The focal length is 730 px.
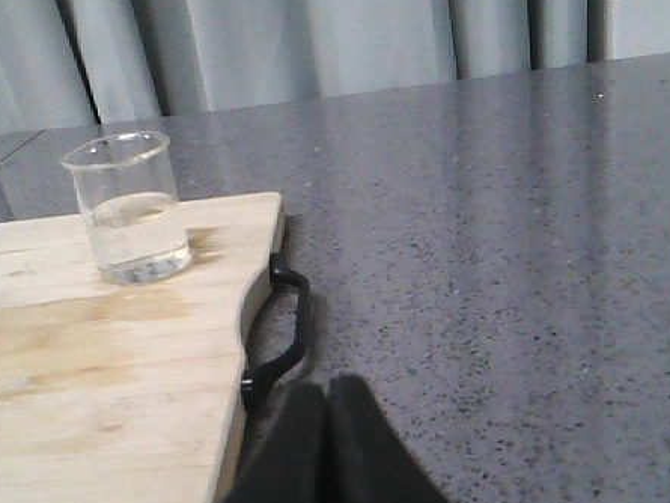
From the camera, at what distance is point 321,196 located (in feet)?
1.567

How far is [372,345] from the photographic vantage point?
30.6 centimetres

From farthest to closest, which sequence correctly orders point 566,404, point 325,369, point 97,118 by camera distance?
point 97,118
point 325,369
point 566,404

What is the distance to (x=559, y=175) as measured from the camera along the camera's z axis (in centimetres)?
45.5

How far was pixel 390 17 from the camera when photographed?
2.316 feet

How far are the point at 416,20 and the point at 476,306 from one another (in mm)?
452

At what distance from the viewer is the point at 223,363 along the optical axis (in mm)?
273

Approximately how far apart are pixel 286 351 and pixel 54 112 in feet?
1.842

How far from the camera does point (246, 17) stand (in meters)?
0.707

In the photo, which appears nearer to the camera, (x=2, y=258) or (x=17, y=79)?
(x=2, y=258)

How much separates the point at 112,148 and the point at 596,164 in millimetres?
292

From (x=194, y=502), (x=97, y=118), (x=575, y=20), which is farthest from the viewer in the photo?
(x=97, y=118)

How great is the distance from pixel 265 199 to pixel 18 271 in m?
0.137

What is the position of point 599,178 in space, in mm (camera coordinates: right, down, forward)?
(158, -44, 441)

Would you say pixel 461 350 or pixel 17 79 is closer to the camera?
pixel 461 350

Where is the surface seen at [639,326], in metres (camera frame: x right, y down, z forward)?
(0.120, 0.029, 0.294)

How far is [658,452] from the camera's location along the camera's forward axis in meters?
0.230

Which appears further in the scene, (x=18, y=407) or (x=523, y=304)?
(x=523, y=304)

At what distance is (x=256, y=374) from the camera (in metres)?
0.268

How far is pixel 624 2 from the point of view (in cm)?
69.2

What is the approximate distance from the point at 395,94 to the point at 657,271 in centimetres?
41.8

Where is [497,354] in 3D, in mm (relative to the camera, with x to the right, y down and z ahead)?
(63, 40, 289)

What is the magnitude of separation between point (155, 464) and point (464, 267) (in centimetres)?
18.5
